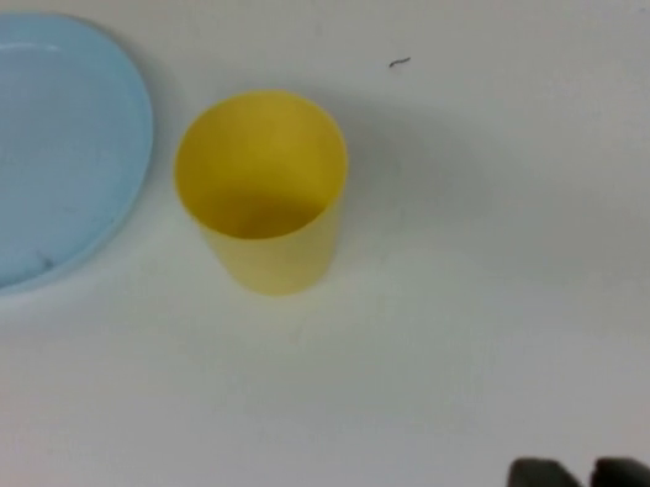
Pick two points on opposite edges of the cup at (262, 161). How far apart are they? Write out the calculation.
True span ≈ 9.7 cm
Edges: (243, 285), (273, 90)
Span in the image = sqrt((273 - 243)^2 + (285 - 90)^2) = 197 px
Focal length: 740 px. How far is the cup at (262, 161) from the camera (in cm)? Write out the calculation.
Distance from the camera = focal length * true span / span in the image = 740 * 9.7 / 197 = 36.4 cm
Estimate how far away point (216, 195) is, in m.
0.373
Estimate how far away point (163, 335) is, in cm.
38.9
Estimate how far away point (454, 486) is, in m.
0.349
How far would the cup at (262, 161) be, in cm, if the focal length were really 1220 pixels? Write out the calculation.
Distance from the camera = focal length * true span / span in the image = 1220 * 9.7 / 197 = 60.1 cm
